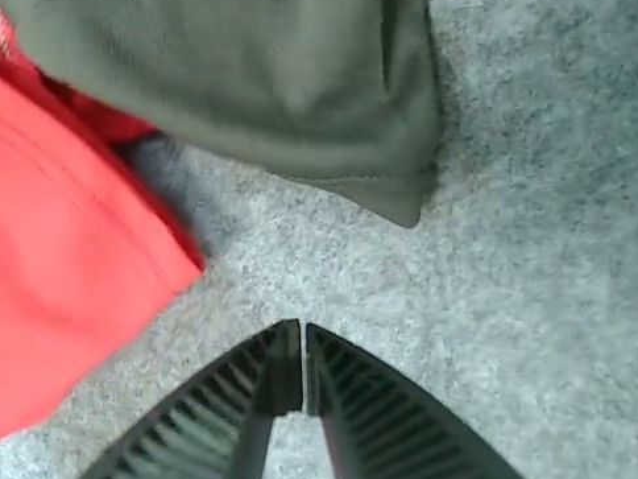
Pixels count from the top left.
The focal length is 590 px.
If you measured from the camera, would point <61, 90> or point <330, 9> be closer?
point <330, 9>
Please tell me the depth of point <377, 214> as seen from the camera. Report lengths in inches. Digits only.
7.0
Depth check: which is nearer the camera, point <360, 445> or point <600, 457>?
point <360, 445>
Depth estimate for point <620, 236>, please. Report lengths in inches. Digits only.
6.7
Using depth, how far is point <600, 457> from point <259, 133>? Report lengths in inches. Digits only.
5.5
